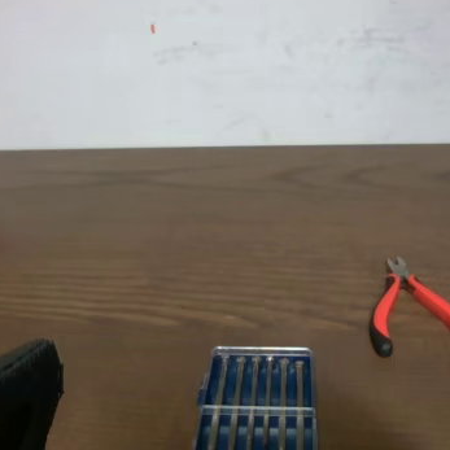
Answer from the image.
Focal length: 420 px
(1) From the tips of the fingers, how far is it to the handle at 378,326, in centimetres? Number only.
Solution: 22.8
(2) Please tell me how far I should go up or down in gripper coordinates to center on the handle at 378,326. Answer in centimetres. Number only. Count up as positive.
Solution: -13.2
